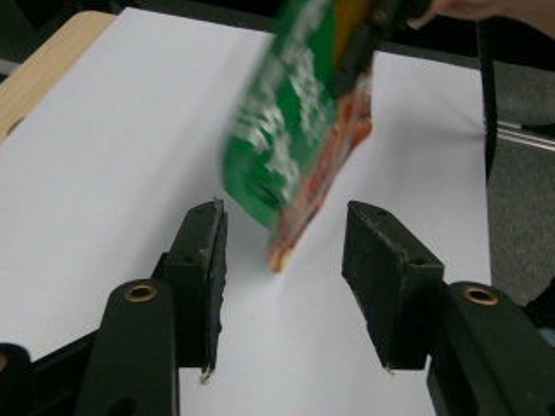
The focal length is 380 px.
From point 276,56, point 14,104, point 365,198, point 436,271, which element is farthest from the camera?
point 14,104

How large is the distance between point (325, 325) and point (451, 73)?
0.38 meters

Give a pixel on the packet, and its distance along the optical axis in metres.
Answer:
(299, 120), 0.201 metres

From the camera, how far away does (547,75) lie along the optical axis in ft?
5.49

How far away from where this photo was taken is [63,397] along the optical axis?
0.06 metres

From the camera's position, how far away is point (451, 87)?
48.9 cm

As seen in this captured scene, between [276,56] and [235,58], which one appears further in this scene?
[235,58]

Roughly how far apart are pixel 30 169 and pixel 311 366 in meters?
0.34

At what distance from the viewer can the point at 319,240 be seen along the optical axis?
35.4 centimetres

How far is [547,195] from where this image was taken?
1.31 m

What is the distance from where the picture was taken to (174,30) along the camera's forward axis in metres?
0.51

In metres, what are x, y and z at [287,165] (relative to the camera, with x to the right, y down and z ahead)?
(0.005, -0.023, 0.205)

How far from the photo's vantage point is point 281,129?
0.19 metres

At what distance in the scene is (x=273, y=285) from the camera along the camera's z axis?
12.83 inches

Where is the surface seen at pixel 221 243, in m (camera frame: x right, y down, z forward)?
(-0.014, 0.009, 0.094)

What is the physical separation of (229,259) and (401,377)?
0.17 m

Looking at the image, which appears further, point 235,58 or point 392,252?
point 235,58

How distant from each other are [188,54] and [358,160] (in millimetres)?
264
